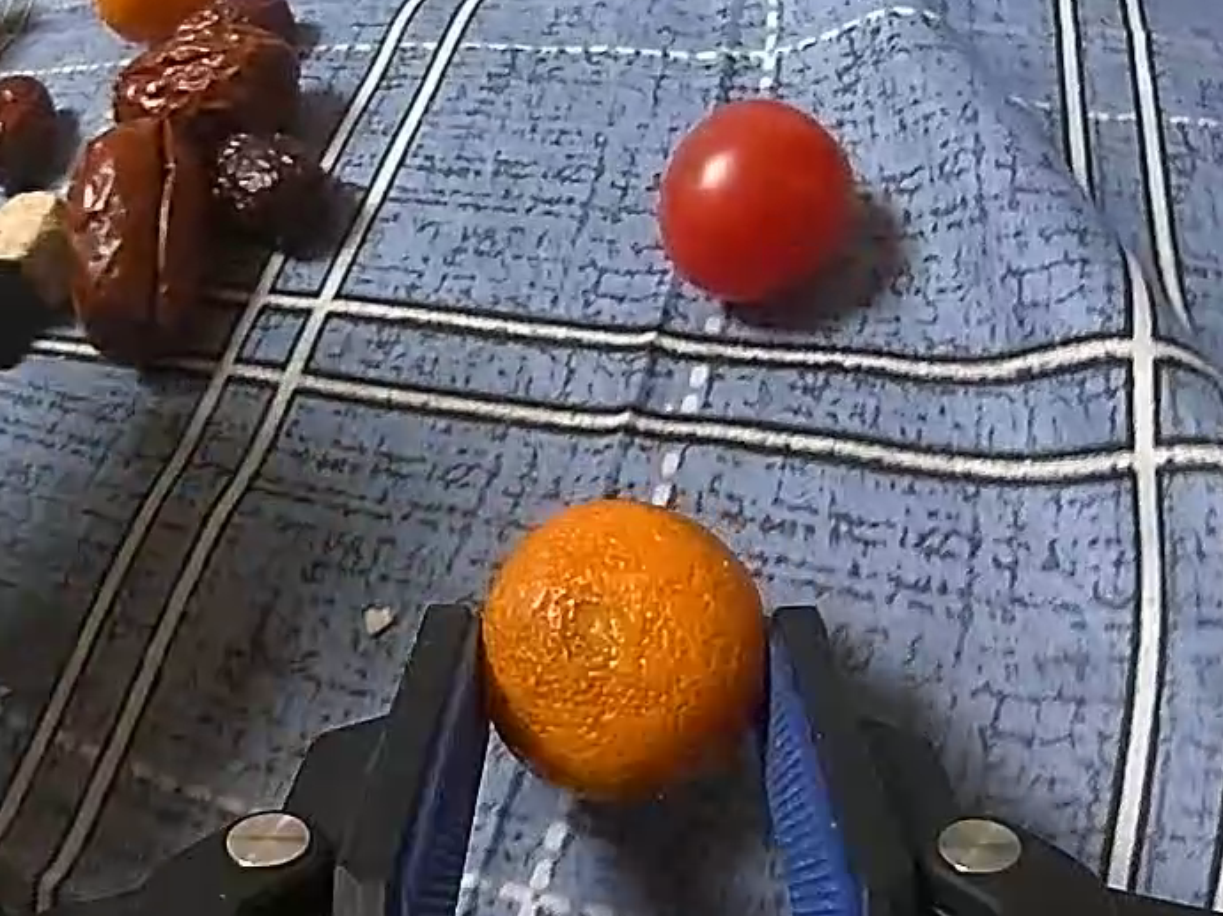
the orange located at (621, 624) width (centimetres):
3
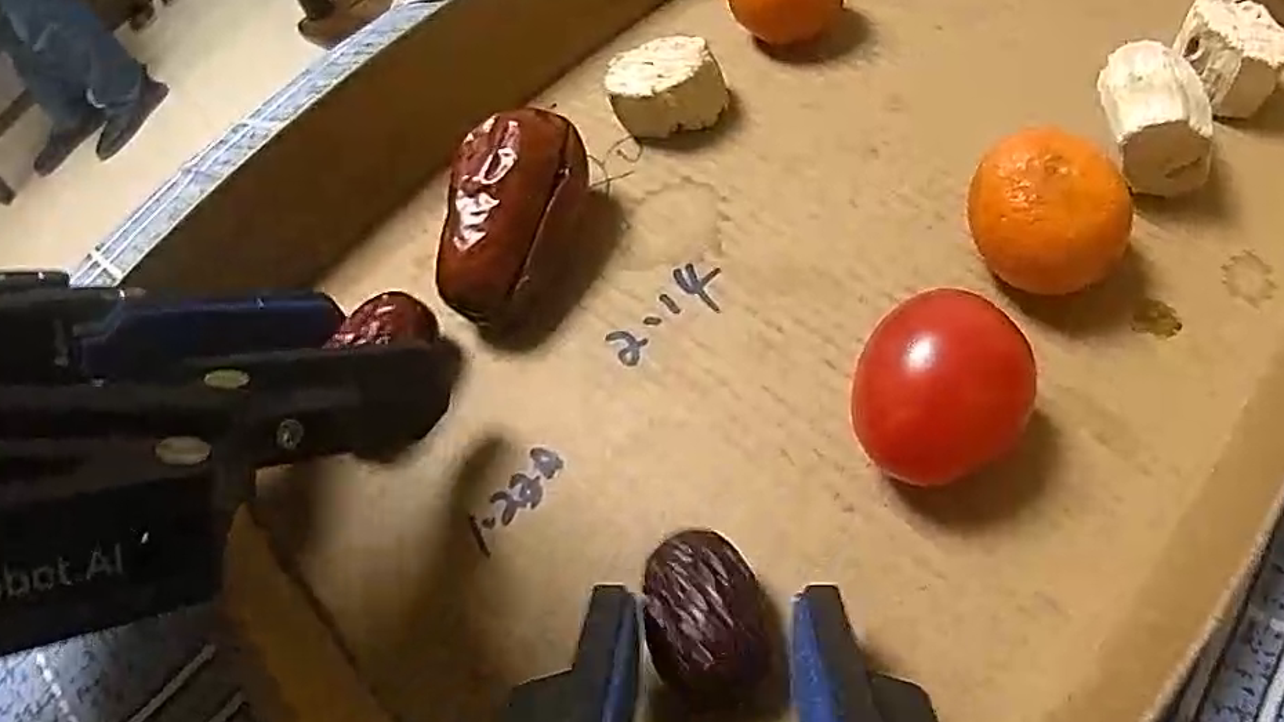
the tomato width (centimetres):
3
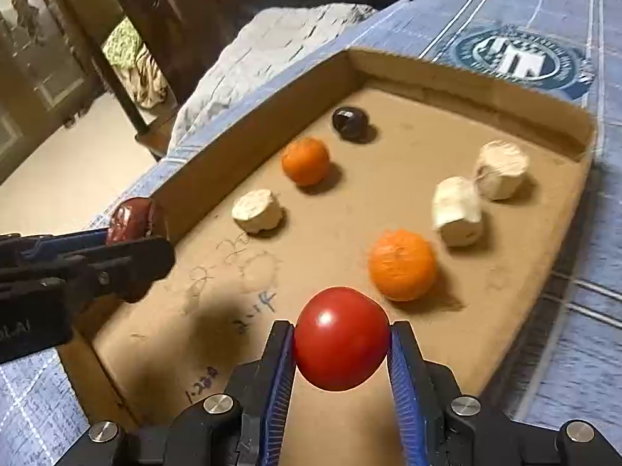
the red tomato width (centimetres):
3
